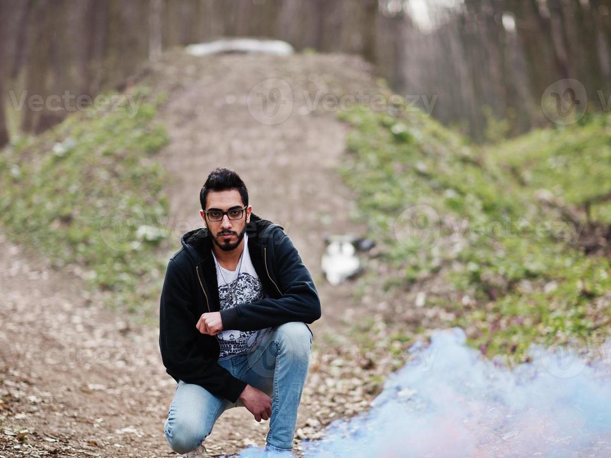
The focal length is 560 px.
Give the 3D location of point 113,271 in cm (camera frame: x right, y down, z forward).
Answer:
(-251, 56, 741)

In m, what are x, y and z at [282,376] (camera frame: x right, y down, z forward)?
(-0.13, 0.82, 3.11)

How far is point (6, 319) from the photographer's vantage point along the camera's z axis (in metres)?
5.91

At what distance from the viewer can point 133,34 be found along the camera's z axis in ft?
44.7

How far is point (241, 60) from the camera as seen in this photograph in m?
14.1

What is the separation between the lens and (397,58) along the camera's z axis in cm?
2207

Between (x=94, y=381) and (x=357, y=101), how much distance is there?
8135 mm

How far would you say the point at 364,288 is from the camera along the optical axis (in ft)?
22.5

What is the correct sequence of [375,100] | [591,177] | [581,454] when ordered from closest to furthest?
1. [581,454]
2. [591,177]
3. [375,100]

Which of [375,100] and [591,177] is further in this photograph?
[375,100]

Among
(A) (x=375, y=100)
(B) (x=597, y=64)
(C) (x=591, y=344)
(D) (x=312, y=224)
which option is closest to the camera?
(C) (x=591, y=344)

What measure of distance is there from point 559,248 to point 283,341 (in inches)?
206

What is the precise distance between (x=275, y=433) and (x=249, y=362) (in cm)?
44

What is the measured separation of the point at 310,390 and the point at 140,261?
11.6 feet

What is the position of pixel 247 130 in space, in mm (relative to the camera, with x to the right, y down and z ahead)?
(-1080, -1841, 10613)

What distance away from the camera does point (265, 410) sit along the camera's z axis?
3.15 metres

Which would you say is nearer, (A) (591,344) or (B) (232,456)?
(B) (232,456)

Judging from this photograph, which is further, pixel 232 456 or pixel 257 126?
pixel 257 126

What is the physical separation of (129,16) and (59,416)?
11.9 metres

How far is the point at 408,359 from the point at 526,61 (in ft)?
46.3

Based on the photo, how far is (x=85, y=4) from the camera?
1553cm

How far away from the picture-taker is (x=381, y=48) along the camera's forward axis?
24502 millimetres

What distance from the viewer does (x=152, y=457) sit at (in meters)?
3.65
